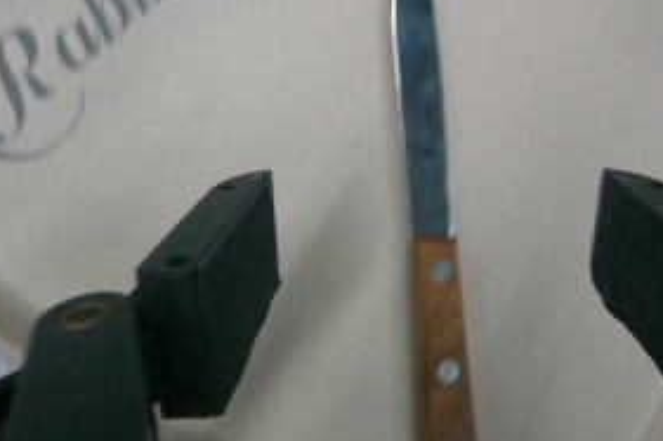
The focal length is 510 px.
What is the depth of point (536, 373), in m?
0.16
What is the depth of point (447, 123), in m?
0.17
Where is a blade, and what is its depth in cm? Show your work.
Location: (416, 41)
Edge pixels: (398, 82), (440, 78)
Size in pixels = √((440 − 398)² + (82 − 78)²) = 42 px
True size ≈ 1.4 cm
Distance from the camera = focal length × true size / size in pixels = 510 × 1.4 / 42 = 17.0 cm
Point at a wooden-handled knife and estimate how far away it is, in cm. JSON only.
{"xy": [442, 420], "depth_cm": 14.1}
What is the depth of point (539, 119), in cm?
17.9
